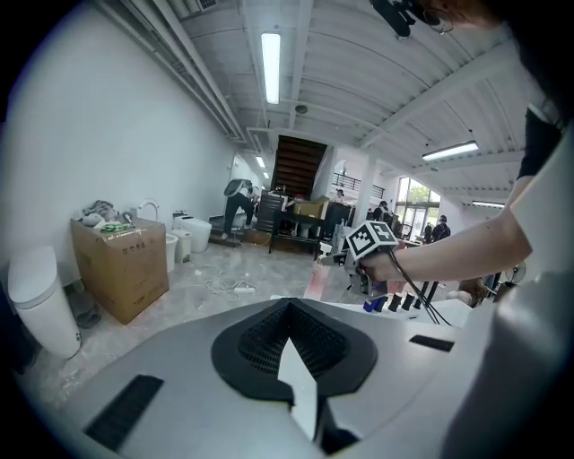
[request] Compute the depth of the spot at pixel x=316, y=162 in camera coordinates.
[reply] about 3.60 m
[request] The bottle seen at x=315, y=280 further away than the spot at pixel x=242, y=231? Write 1 for yes and 0 for no.
[reply] 0
[request] Estimate the camera's range to the spot at pixel x=284, y=290.
[reply] about 1.51 m
[request] Which one is farther, camera-wise: the spot at pixel x=275, y=229 or the spot at pixel x=322, y=153?
[reply] the spot at pixel x=322, y=153
[request] How far away does the spot at pixel x=339, y=134 sit from the point where this was shot?
[reply] about 2.61 m
[request] Any idea how far the spot at pixel x=322, y=153 is from the bottle seen at x=315, y=280?
[reply] about 3.76 m
[request] How far away from the viewer does the spot at pixel x=206, y=188 sit?
[reply] about 2.77 m
